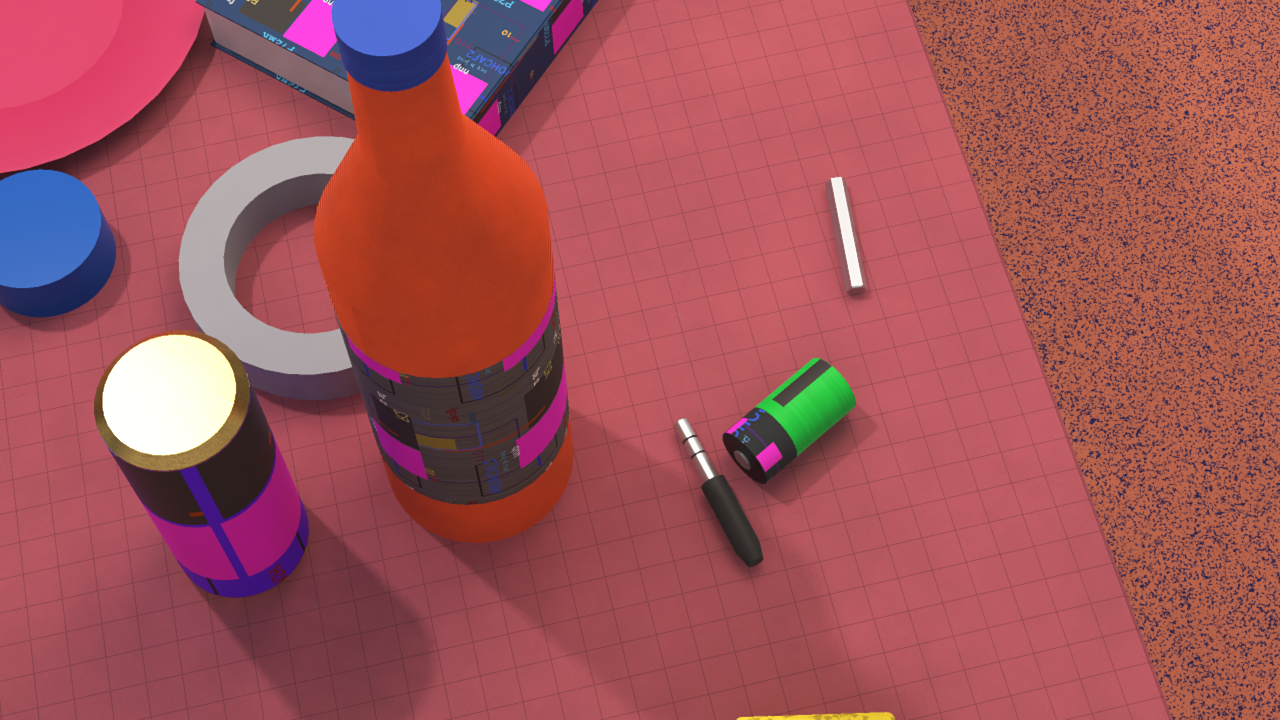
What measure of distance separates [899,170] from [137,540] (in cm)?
35.6

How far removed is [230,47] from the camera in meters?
0.91

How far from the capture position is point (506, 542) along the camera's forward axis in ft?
2.63

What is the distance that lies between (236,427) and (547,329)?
110 millimetres

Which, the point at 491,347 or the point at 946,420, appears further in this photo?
the point at 946,420

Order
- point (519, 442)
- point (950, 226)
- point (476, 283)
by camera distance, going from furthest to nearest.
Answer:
point (950, 226) > point (519, 442) > point (476, 283)

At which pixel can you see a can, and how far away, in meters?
[203, 461], 0.679 meters

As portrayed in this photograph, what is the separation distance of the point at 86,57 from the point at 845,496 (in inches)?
15.47

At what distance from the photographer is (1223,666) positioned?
5.743 feet

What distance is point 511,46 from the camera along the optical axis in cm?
86.9

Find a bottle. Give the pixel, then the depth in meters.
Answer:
(443, 287), 0.627 meters

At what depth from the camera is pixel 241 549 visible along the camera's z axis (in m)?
0.75

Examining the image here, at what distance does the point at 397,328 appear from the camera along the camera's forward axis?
25.16 inches

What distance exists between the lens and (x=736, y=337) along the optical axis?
842 mm

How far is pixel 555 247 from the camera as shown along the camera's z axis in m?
0.86

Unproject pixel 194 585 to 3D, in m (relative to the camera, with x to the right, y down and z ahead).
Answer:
(-0.176, 0.089, 0.797)

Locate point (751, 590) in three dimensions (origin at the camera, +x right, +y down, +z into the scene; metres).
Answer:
(0.044, 0.090, 0.792)

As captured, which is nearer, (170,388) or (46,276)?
(170,388)

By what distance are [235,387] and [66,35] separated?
0.980 ft
